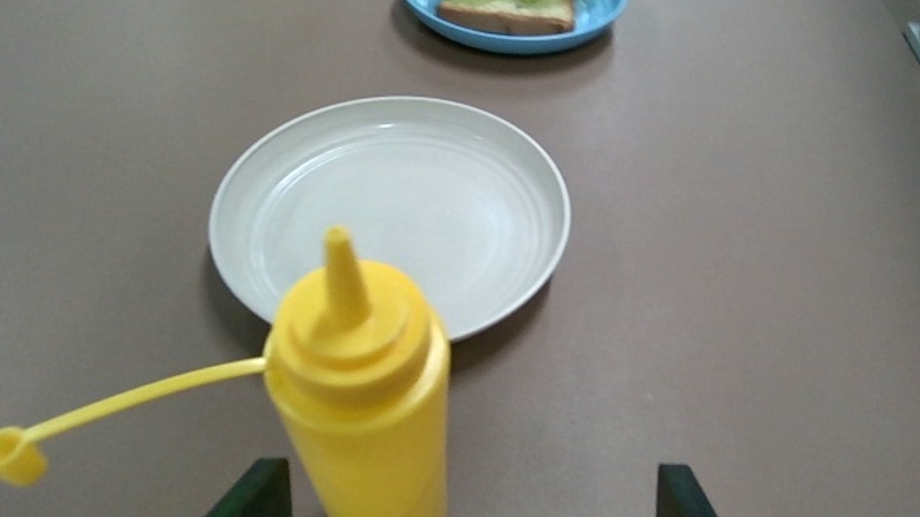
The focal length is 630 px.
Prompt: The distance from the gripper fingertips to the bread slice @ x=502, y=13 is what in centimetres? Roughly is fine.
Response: 43

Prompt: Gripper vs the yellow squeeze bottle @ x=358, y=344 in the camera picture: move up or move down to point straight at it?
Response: up

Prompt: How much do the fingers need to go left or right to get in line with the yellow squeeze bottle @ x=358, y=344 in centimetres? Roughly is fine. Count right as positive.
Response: -3

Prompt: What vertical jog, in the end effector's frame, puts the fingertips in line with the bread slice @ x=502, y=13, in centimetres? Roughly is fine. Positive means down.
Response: -21

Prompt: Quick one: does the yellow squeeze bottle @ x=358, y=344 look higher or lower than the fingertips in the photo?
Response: higher

